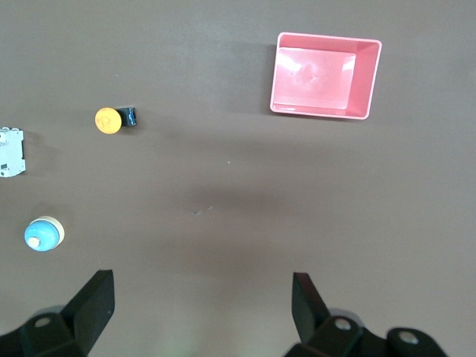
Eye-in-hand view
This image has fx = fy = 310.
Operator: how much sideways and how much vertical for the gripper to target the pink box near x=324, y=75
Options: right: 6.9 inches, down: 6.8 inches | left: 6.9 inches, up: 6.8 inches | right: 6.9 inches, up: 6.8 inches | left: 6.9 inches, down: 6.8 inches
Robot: right: 6.9 inches, up: 6.8 inches
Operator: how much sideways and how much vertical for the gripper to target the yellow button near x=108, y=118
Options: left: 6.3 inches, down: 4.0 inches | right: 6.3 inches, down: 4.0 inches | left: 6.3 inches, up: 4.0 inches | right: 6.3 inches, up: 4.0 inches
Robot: left: 6.3 inches, up: 4.0 inches
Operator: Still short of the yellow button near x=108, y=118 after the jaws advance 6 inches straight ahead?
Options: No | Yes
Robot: Yes
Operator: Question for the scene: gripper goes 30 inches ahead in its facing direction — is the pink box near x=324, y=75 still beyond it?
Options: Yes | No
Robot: No
